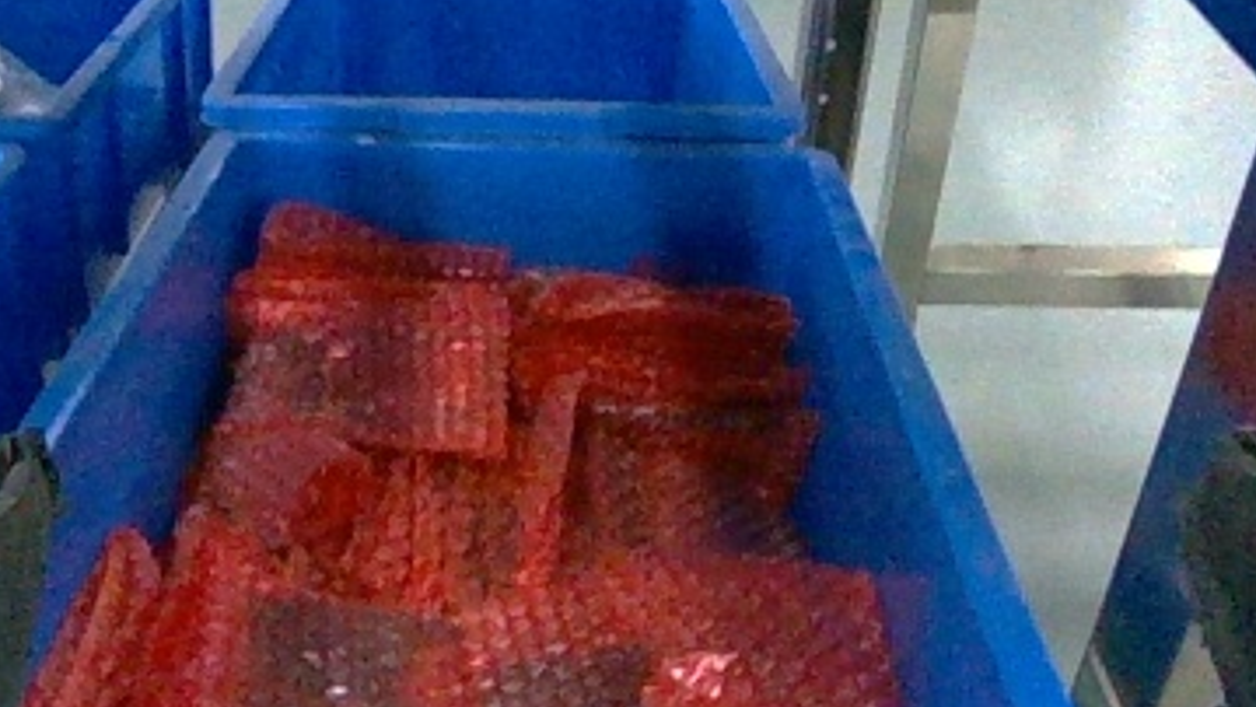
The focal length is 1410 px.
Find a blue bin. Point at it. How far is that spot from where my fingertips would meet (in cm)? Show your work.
Where the fingertips would meet: at (609, 474), depth ≈ 10.1 cm
Blue bin: at (414, 36), depth ≈ 124.1 cm
Forward = object depth - fingertip depth = 124.1 - 10.1 = 114.0 cm
Right of the fingertips ≈ -7.1 cm
Down from the fingertips ≈ -12.9 cm
Distance = √(forward² + right² + down²) = √(114.0² + (-7.1)² + (-12.9)²) = 114.9 cm
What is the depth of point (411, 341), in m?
0.705
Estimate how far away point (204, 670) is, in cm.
47.0
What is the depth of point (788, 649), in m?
0.499
